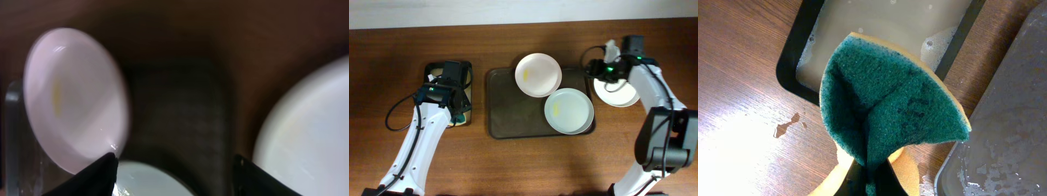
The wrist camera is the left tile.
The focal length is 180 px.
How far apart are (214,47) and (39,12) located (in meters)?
0.324

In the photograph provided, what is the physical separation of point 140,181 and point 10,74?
1.169 feet

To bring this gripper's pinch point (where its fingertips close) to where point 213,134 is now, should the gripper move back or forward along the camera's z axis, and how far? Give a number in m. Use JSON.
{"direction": "forward", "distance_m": 0.080}

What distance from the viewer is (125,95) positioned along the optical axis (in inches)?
8.27

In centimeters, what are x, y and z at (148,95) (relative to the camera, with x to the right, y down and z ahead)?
(-2.9, -0.2, 20.9)

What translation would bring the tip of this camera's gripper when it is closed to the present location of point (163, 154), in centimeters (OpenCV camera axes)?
(-1.1, 3.0, 10.6)

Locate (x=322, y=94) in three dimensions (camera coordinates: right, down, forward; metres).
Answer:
(0.111, -0.002, 0.130)

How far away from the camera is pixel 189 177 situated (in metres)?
0.186

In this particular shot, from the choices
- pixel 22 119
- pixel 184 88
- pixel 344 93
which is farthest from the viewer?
pixel 22 119

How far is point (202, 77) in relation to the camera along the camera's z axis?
18.1 centimetres

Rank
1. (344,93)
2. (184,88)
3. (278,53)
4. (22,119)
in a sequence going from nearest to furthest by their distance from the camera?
(344,93)
(278,53)
(184,88)
(22,119)

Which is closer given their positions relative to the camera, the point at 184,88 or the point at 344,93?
the point at 344,93

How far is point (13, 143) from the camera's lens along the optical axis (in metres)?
0.347

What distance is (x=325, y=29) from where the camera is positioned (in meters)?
0.138

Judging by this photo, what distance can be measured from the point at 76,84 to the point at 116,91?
0.077m

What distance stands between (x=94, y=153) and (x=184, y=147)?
13.7cm

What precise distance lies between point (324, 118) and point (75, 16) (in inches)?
12.92

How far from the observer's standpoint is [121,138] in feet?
0.693

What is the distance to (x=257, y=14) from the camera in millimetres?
159

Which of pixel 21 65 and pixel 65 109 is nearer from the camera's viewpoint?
pixel 65 109

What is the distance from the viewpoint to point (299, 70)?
0.145 m

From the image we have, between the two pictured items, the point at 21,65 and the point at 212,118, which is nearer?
the point at 212,118

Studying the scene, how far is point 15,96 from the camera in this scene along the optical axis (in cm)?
34.1

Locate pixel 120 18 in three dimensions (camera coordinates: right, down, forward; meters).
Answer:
(-0.069, -0.102, 0.229)

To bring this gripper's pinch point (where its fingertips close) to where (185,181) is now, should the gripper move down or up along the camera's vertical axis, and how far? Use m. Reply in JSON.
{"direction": "down", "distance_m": 0.055}

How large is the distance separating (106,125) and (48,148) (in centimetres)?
10.6

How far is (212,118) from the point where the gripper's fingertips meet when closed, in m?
0.091
